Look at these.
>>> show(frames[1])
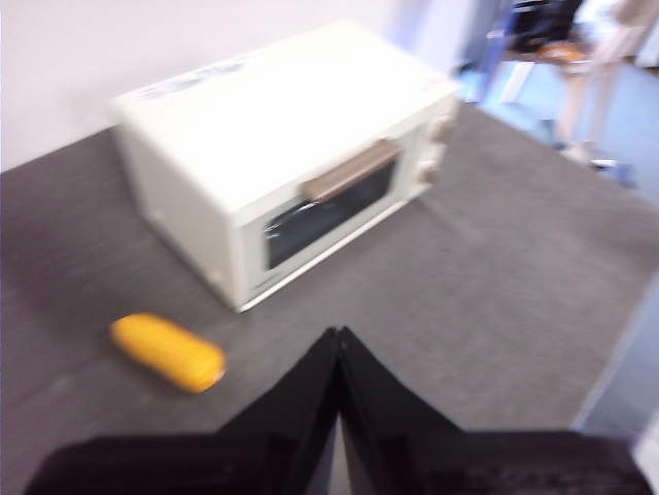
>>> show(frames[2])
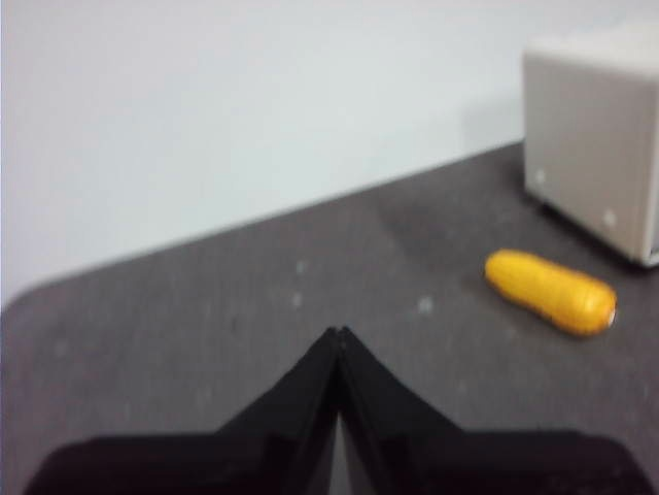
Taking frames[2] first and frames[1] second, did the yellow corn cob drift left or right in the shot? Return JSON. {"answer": "left"}
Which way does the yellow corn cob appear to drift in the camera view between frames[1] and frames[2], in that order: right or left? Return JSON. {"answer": "right"}
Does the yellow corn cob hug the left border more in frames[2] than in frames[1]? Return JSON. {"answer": "no"}
